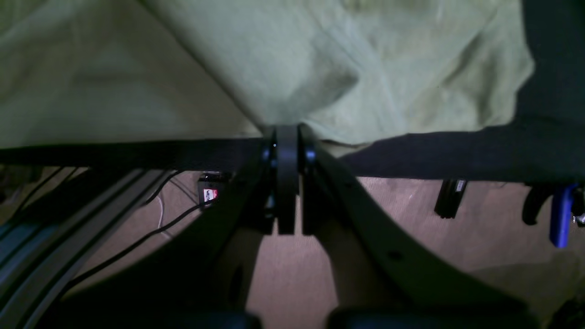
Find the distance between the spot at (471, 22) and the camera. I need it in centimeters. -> 15.8 cm
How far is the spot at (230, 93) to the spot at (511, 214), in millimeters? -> 1518 mm
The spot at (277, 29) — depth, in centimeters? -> 15.5 cm
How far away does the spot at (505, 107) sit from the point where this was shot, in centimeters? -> 17.9 cm
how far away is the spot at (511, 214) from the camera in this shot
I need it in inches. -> 46.8 in
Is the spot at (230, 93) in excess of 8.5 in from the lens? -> no
